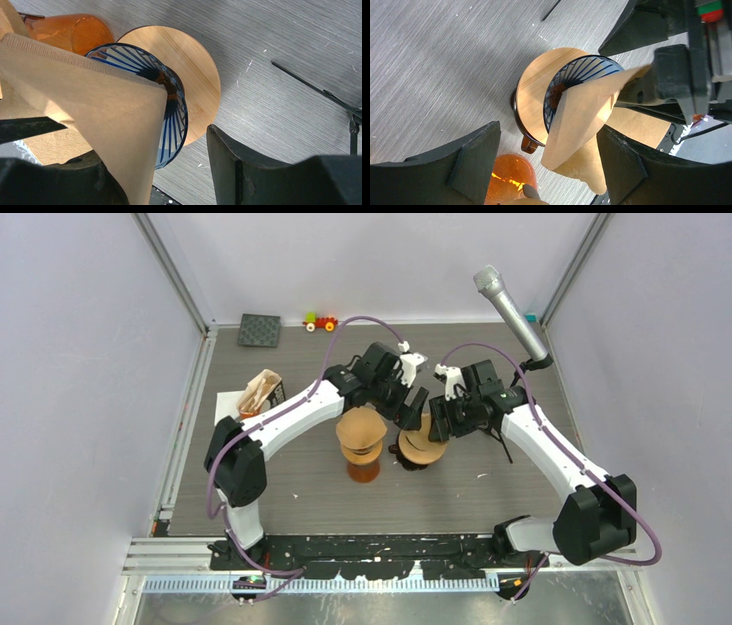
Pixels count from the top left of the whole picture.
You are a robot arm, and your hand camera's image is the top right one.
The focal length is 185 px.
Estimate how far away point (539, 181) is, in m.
0.325
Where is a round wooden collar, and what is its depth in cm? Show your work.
Position in the image: (534, 96)
Endpoints: (521, 133), (563, 47)
Size in pixels = √((563 - 521)² + (133 - 47)²) = 96 px
True size ≈ 11.1 cm
Distance = focal length × true size / size in pixels = 185 × 11.1 / 96 = 21.4 cm
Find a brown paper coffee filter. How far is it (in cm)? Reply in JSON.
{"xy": [584, 115], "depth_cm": 12.9}
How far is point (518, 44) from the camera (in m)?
0.285
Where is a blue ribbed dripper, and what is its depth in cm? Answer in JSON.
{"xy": [579, 72], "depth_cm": 17.6}
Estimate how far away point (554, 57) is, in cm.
20.9
